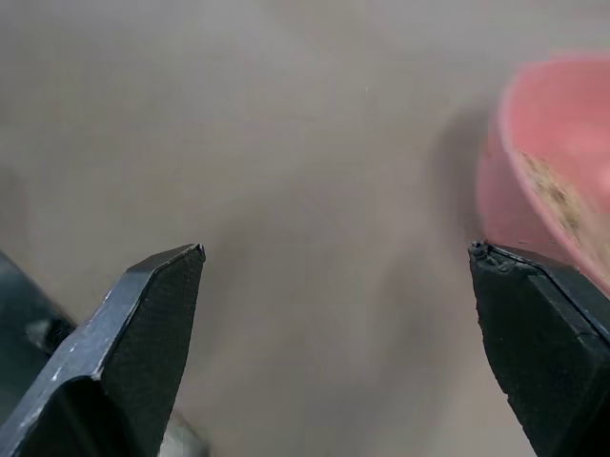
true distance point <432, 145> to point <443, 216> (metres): 0.04
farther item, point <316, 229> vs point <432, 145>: point <432, 145>
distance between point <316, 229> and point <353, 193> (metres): 0.03
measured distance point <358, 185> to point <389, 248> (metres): 0.03
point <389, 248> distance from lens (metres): 0.15
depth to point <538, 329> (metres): 0.07
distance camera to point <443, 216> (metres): 0.17
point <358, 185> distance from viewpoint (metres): 0.17
